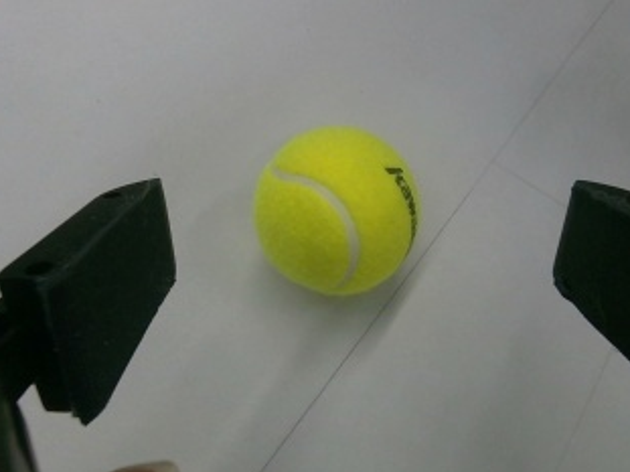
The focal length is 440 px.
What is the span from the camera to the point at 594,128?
247 millimetres

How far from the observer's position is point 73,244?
0.071 m

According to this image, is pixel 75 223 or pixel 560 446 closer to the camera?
pixel 75 223

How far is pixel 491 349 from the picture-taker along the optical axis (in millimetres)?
187

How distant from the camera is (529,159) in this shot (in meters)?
0.235

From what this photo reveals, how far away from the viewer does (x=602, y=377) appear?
0.603 feet

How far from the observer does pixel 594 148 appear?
24.1 centimetres

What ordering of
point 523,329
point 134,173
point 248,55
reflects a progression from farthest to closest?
1. point 248,55
2. point 134,173
3. point 523,329

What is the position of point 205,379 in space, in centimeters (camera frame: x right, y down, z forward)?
(-4.4, 5.8, 17.8)

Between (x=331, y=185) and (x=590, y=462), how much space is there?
15.2cm

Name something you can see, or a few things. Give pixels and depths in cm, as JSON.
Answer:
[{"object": "tennis ball", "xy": [337, 211], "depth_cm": 14.6}]

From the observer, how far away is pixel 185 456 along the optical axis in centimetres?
16.5

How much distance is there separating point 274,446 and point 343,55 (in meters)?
0.216

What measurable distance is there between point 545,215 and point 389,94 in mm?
109

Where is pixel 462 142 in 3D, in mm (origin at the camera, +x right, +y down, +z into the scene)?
(82, -51, 238)

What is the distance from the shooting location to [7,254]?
0.200 metres

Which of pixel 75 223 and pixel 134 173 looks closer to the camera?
pixel 75 223

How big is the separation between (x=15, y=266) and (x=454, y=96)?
24.3 centimetres
